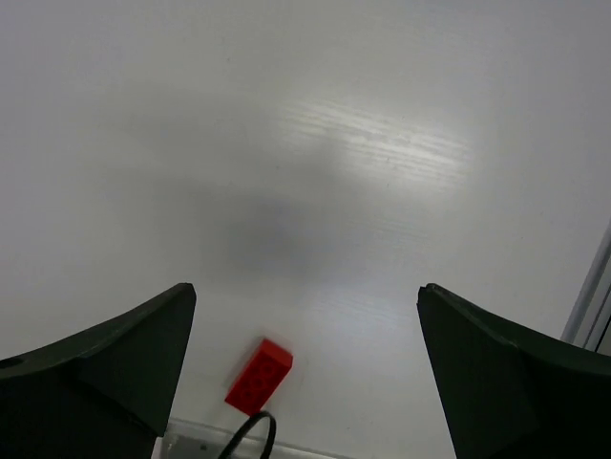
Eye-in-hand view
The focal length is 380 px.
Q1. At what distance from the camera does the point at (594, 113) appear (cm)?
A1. 29 centimetres.

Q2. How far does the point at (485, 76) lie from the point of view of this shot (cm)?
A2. 29 centimetres.

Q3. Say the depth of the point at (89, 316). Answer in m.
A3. 0.34 metres.

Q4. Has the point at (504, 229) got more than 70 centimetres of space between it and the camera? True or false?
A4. False.

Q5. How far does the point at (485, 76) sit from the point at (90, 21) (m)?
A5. 0.31 metres.

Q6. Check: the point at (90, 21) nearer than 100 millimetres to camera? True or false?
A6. False.

